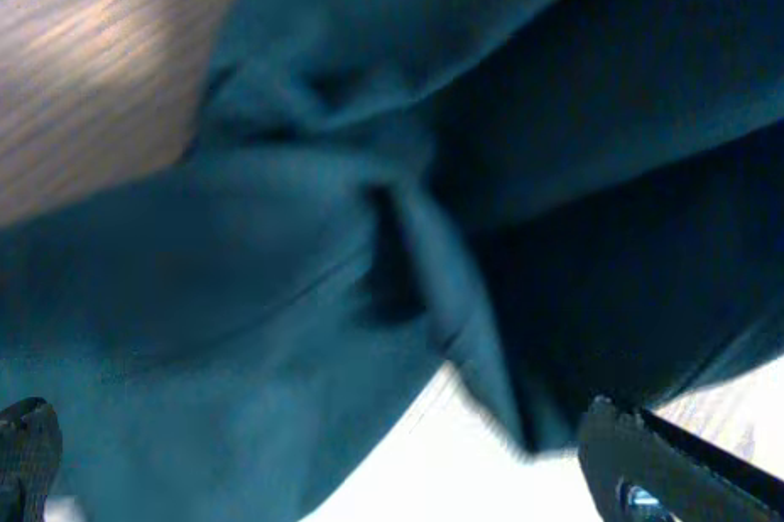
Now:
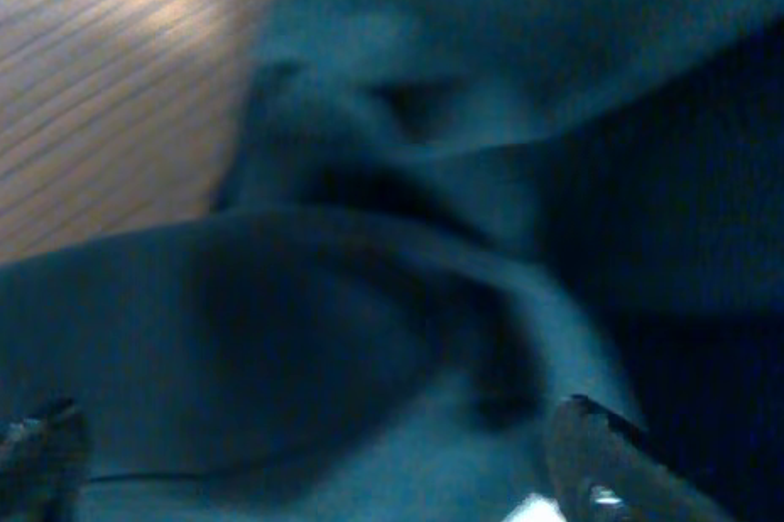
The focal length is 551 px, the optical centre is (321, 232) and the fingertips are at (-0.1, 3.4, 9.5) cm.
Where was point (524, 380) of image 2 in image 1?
[409, 287]
